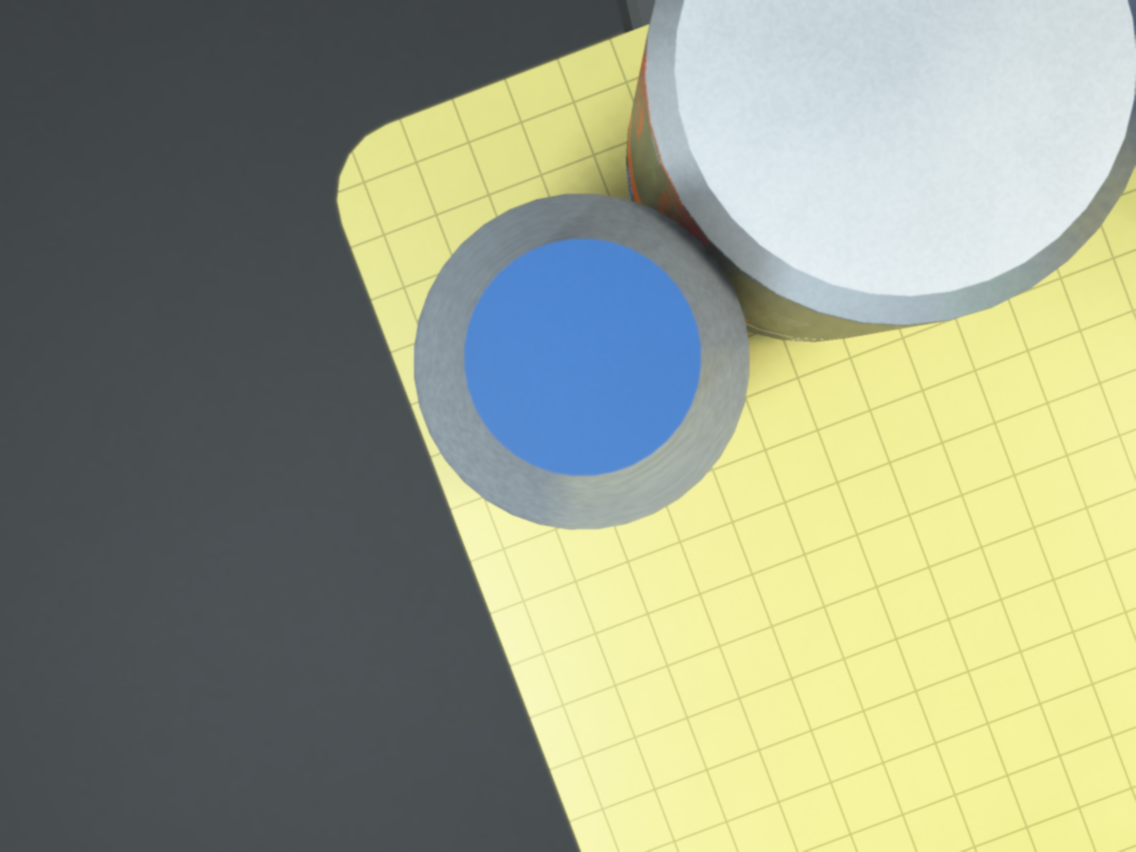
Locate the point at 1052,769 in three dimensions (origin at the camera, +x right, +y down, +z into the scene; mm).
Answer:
(99, 70, 370)

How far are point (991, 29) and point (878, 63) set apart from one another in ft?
0.055

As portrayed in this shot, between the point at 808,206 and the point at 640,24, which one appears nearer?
the point at 808,206

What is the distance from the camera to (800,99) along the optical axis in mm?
257

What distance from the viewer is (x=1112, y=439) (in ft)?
1.208

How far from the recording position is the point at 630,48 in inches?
14.44

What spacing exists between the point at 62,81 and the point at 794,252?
40.07 inches

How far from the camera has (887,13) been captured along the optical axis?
25.7cm

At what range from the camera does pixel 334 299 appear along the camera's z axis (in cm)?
118.8

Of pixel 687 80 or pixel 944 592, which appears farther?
pixel 944 592

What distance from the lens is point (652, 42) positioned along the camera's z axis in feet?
0.855

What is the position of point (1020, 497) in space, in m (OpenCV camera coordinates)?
(0.093, 0.015, 0.369)

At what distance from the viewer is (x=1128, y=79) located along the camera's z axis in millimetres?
257

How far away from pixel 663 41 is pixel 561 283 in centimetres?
5.1

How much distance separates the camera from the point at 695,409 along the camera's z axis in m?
0.252

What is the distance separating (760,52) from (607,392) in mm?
62

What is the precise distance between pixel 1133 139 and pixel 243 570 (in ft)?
3.244

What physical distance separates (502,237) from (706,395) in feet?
0.124

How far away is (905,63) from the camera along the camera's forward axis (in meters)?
0.257

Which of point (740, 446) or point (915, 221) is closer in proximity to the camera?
point (915, 221)

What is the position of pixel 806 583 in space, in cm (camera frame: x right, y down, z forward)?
(4.9, 3.2, 36.9)
